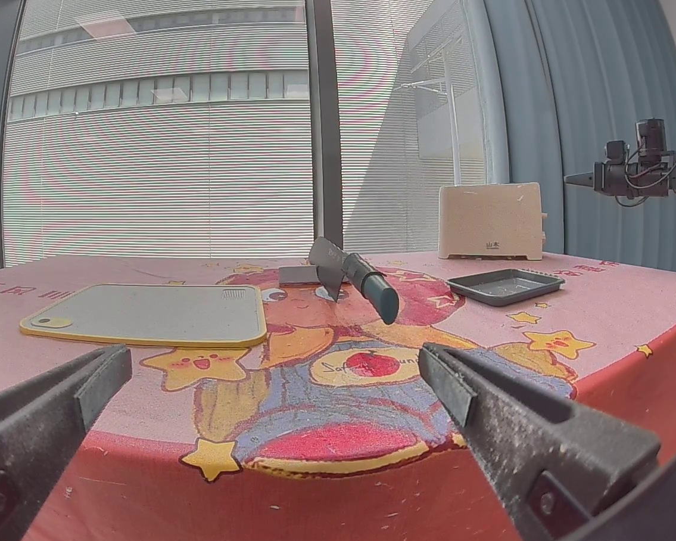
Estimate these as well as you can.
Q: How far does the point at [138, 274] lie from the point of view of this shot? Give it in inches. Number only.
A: 17.9
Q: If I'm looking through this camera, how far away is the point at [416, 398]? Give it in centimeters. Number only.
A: 19.4
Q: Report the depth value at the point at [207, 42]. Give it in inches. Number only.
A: 32.9
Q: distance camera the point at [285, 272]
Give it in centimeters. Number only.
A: 45.7
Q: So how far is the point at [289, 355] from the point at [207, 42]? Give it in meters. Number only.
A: 1.120
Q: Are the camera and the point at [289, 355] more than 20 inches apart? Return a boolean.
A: False
